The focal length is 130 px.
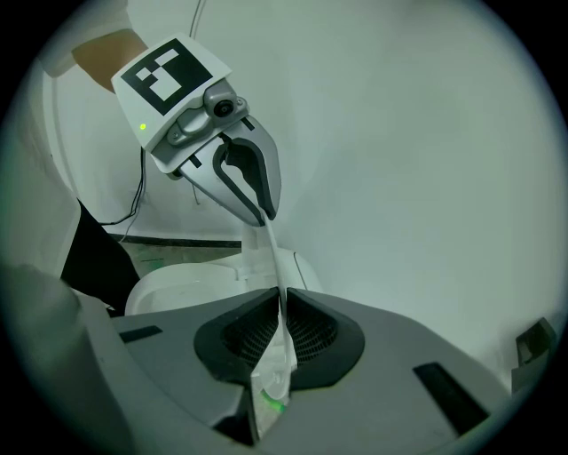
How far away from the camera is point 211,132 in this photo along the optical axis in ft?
0.318

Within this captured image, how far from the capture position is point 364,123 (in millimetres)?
450

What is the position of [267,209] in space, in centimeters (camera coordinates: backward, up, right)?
(-14.6, 1.7, -1.9)

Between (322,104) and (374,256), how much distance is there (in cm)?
64.3

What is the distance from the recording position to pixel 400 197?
352 mm

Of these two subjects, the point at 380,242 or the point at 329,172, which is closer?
the point at 380,242

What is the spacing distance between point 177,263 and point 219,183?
917mm

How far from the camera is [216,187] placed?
115 mm

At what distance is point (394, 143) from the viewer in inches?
13.87

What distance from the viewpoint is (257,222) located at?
141mm

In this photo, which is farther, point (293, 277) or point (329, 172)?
point (329, 172)

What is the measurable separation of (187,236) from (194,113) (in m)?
0.917

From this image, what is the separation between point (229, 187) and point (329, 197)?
594 mm

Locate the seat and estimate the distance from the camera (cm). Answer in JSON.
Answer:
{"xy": [177, 285], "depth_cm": 35.5}

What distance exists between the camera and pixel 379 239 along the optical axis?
1.357 feet

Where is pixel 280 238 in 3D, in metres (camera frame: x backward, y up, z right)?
(-1.072, -0.113, -0.038)

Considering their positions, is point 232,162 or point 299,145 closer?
point 232,162

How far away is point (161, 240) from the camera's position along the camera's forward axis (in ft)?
2.297
